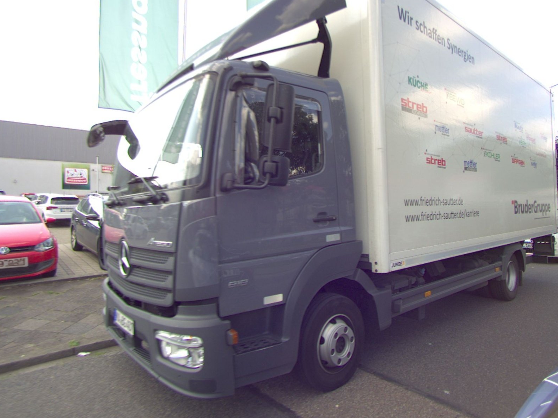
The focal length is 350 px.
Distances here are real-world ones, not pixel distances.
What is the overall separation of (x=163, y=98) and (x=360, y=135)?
175cm

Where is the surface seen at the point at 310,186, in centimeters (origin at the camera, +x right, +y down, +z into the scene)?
(24, -17, 274)

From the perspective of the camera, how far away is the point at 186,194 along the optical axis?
224 centimetres

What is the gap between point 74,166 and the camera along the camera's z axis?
5532 centimetres

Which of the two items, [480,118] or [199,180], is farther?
[480,118]

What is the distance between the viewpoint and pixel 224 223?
87.4 inches

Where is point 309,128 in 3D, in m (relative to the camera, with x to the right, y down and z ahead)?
(0.27, -0.69, 3.12)

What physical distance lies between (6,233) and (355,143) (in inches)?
231

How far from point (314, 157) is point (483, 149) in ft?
9.12

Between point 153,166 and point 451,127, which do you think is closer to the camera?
point 153,166

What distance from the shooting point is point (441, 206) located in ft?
12.3

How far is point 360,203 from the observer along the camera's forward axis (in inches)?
128

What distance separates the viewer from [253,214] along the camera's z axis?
2.36m

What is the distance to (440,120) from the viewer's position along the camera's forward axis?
3767 mm

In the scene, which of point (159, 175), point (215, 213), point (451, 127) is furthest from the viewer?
point (451, 127)

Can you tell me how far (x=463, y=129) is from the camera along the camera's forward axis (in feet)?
13.7

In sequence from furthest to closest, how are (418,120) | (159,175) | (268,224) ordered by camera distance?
(418,120) > (159,175) > (268,224)

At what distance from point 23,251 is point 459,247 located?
253 inches

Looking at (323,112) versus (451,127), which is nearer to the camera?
(323,112)

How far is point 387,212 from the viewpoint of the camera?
311cm

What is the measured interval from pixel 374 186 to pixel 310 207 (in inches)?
30.5

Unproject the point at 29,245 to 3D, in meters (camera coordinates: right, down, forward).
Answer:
(-4.10, 0.58, 5.69)

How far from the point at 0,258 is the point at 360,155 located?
5.66 meters
